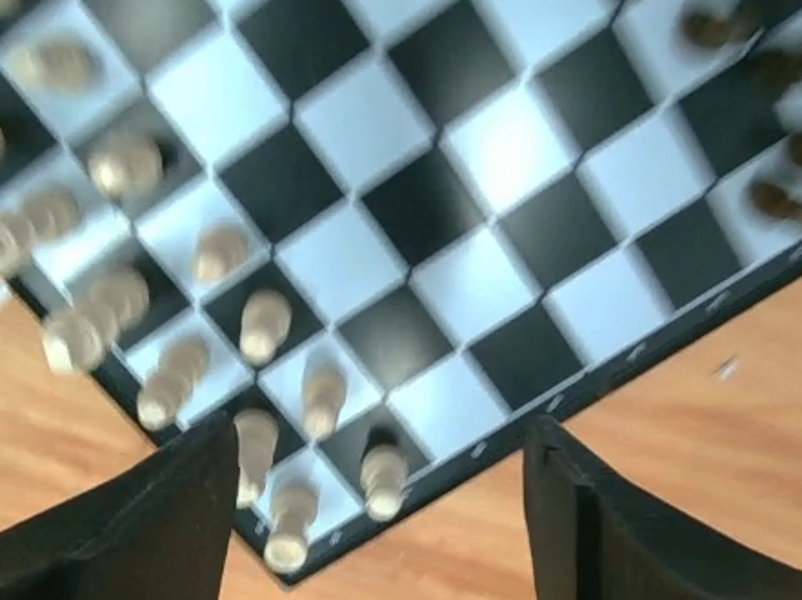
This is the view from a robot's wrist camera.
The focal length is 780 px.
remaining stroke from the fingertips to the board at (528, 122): 125 mm
